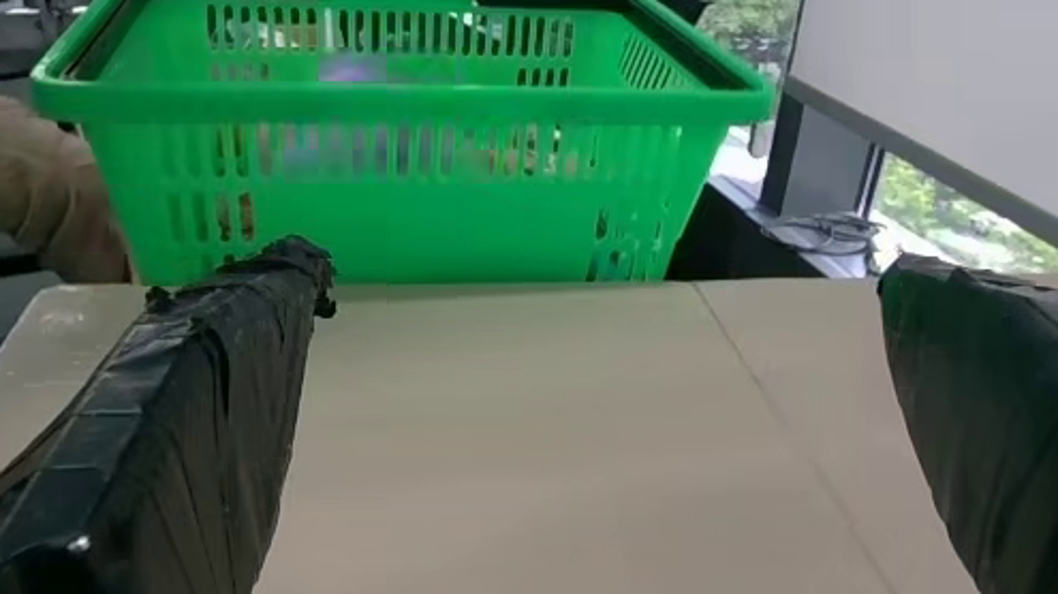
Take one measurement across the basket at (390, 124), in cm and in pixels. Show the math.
True size ≈ 32.6 cm
Edge pixels: (80, 124), (729, 124)
Size in the image = 729 - 80 = 649 px
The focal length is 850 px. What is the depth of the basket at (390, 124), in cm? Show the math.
Depth = focal length × true size / size in the image = 850 × 32.6 / 649 = 42.7 cm
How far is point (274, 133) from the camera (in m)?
0.421
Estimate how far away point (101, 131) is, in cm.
39.5
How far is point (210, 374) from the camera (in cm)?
6.9
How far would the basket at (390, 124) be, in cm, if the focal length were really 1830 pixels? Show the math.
Depth = focal length × true size / size in the image = 1830 × 32.6 / 649 = 91.9 cm
